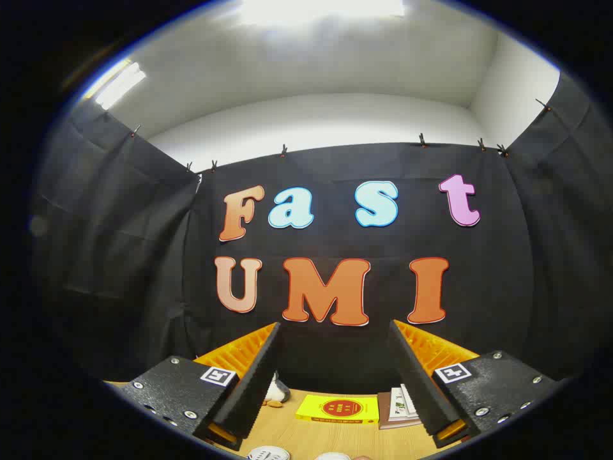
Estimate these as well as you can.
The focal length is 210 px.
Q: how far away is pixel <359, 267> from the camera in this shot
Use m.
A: 0.794 m
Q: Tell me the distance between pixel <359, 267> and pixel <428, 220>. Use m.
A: 0.366 m
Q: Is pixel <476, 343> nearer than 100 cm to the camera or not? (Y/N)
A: Y
